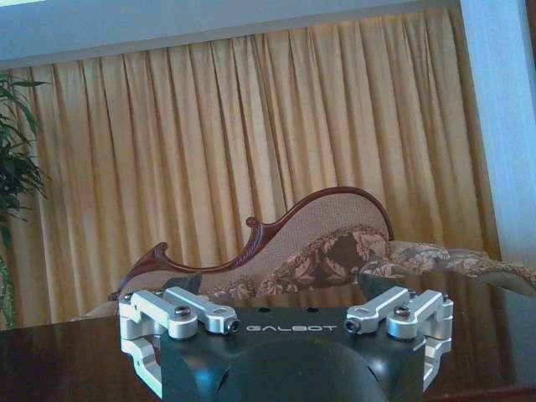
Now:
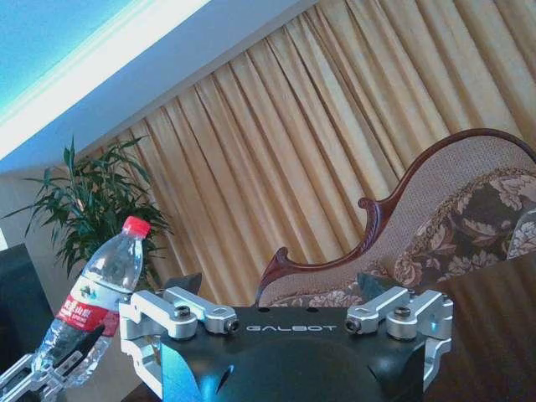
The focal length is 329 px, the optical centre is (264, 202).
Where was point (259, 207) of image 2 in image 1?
[152, 198]
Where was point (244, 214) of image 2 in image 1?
[133, 200]
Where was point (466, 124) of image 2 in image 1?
[351, 182]
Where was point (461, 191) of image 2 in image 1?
[331, 234]
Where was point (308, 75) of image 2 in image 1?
[238, 92]
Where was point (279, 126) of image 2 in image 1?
[197, 127]
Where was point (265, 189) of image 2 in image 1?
[163, 182]
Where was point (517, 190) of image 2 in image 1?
[369, 245]
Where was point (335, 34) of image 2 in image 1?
[272, 67]
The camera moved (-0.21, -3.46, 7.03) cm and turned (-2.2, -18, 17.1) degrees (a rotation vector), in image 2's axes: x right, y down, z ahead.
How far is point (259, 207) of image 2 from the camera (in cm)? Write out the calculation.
Same point in image 1: (152, 198)
Lens distortion: small
Corrected for the turn = (152, 198) rotated by (2.2, 18, -17.1) degrees = (260, 202)
Shift in y = 202 − 207 = -5 px, too small to triangulate
Depth ≈ 255.7 cm
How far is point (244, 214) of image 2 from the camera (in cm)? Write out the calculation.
Same point in image 1: (133, 200)
Lens distortion: small
Corrected for the turn = (133, 200) rotated by (2.2, 18, -17.1) degrees = (244, 209)
Shift in y = 209 − 214 = -5 px, too small to triangulate
Depth ≈ 260.2 cm
